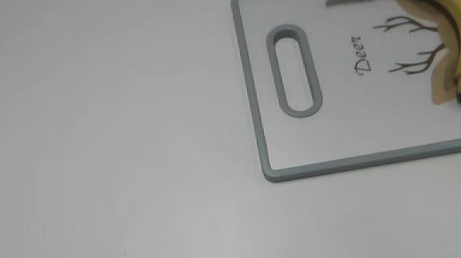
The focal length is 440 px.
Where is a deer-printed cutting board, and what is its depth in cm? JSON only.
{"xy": [382, 55], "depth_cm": 41.5}
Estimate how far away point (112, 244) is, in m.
0.399
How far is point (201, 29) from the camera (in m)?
0.470
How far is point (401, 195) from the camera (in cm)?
37.0
